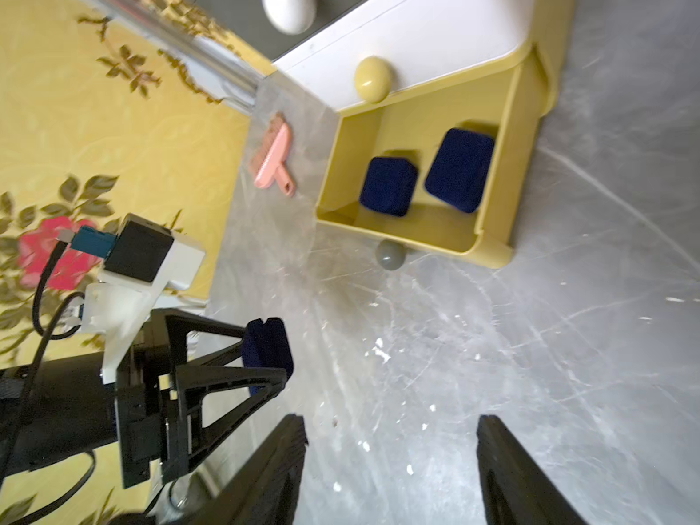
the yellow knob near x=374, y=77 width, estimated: 3 cm
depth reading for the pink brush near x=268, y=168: 57 cm
